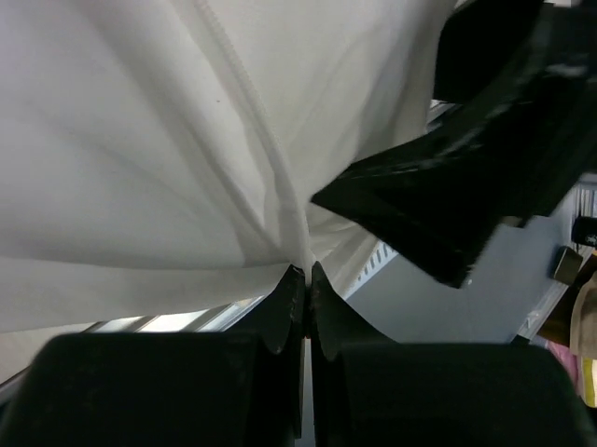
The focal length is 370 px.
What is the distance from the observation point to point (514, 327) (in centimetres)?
69.8

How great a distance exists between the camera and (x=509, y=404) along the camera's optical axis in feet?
0.105

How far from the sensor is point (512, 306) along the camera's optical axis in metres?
0.671

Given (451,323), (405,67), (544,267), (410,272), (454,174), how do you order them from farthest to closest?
(544,267)
(451,323)
(410,272)
(405,67)
(454,174)

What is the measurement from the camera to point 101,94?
171mm

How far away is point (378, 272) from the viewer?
0.398 m

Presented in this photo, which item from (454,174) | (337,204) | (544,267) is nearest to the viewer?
(454,174)

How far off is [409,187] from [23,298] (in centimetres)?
21.0

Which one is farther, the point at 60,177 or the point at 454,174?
the point at 60,177

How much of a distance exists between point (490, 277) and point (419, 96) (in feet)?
1.499

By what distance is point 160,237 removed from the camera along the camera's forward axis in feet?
0.671

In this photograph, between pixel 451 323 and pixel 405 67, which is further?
pixel 451 323

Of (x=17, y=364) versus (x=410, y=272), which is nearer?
(x=17, y=364)

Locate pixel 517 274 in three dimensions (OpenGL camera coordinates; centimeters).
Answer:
(38.4, -9.0, -64.8)

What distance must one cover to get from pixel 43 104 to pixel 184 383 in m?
0.186

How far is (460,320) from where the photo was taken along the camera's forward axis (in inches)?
21.46

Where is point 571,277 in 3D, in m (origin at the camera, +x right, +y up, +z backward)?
(0.604, -0.119, -0.811)

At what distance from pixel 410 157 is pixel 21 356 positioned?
0.242 m

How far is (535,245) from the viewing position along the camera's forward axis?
2.204ft

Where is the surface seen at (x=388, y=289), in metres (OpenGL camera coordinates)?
(0.097, -0.074, -0.416)

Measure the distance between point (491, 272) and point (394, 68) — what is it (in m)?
0.471

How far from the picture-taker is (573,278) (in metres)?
0.826

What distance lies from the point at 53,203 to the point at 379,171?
6.32 inches
